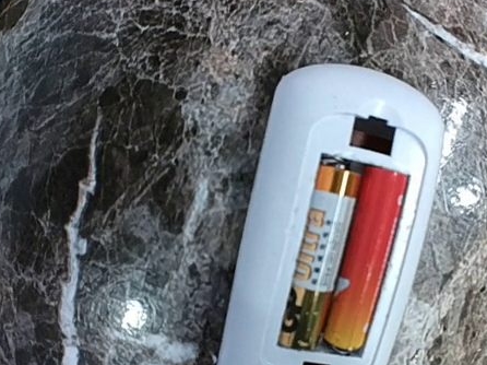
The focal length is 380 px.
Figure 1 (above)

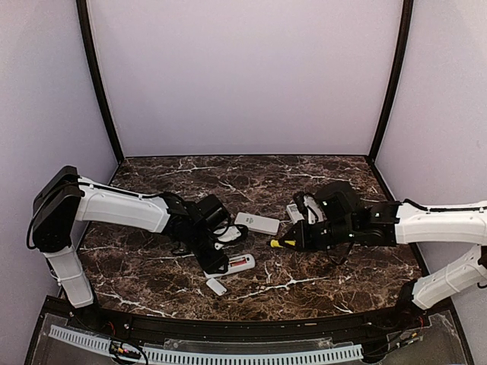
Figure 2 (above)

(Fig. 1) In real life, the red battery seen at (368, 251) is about 1.7 inches long.
